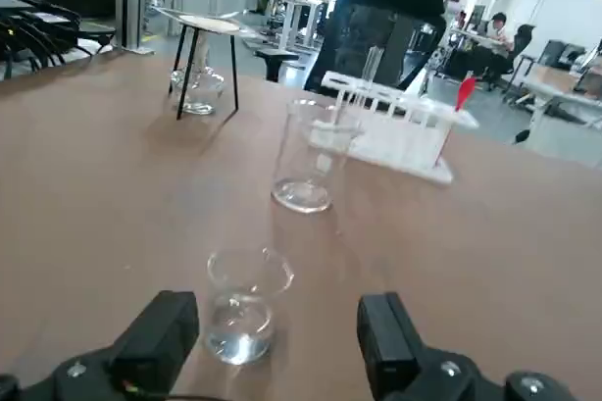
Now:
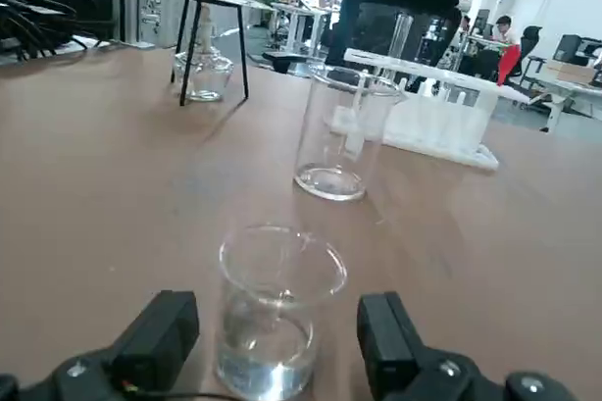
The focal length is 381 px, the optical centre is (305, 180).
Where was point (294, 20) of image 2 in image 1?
[290, 9]
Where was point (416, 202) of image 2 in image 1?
[373, 214]
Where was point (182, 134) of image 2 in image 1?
[179, 148]
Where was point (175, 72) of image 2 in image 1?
[173, 85]
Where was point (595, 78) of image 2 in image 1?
[578, 84]
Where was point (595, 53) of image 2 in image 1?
[578, 59]
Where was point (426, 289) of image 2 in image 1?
[366, 288]
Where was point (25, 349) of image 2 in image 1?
[71, 325]
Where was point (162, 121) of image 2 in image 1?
[161, 134]
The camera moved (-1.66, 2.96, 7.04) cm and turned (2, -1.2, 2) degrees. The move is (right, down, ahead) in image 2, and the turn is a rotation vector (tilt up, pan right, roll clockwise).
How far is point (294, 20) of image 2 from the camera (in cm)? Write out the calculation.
In image 1: (290, 9)
Lens distortion: small
With the camera's turn undone = (290, 9) rotated by (-2, 1.2, -2) degrees = (293, 25)
Parallax in y = 25 - 20 = 5 px, too small to triangulate
Depth by eye ~ 471.7 cm
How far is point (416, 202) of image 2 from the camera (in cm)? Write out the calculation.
In image 1: (373, 214)
Lens distortion: small
With the camera's turn undone = (373, 214) rotated by (-2, 1.2, -2) degrees = (383, 225)
Parallax in x = 383 - 416 = -33 px
Pixels from centre = 383 - 305 = 78 px
Depth = (focal length * move right - pixels from centre * move ahead) / parallax = (381 * (-1.66) - 78 * 7.04) / (-33) = (-632.46 - 549.12) / (-33) = -1181.58 / (-33) = 35.8 cm
